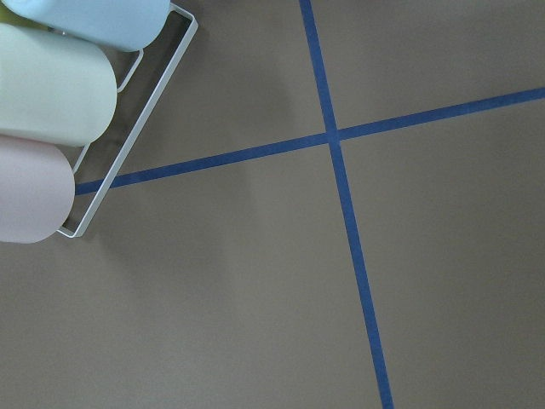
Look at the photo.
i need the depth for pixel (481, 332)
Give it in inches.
13.8 inches

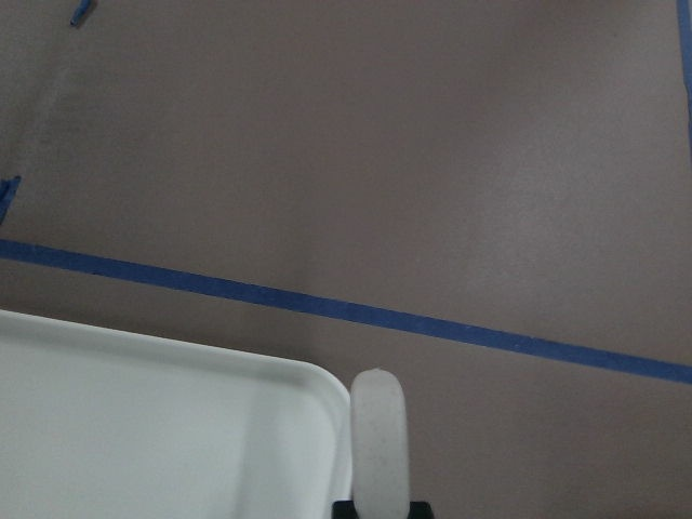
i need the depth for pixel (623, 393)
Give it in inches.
10.4 inches

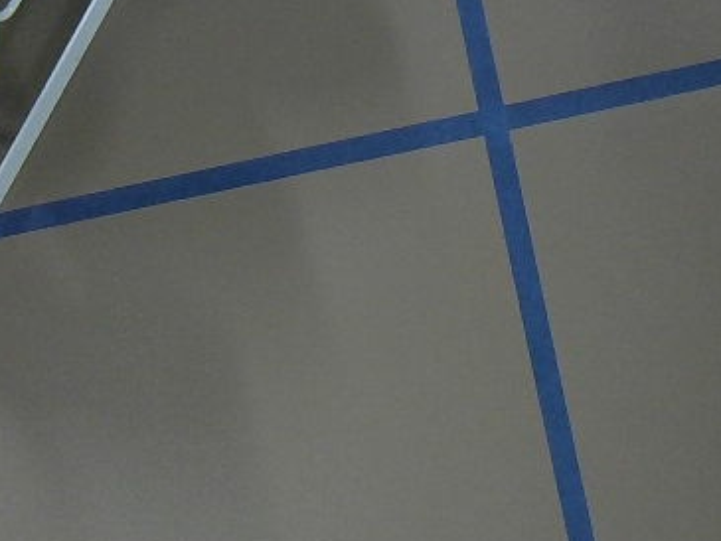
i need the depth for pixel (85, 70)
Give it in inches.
14.5 inches

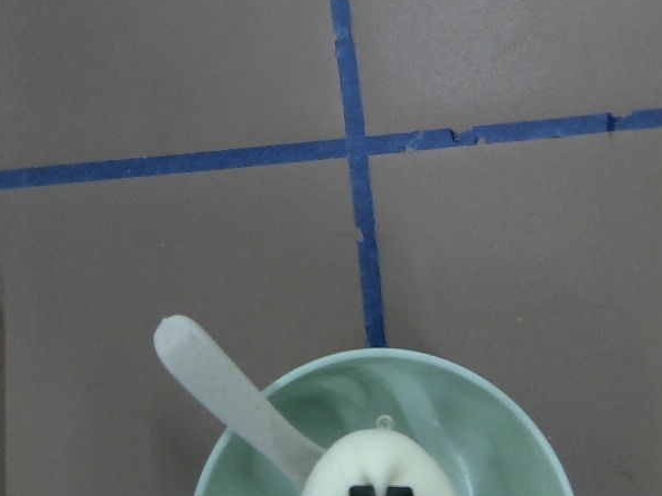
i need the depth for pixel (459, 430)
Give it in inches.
8.7 inches

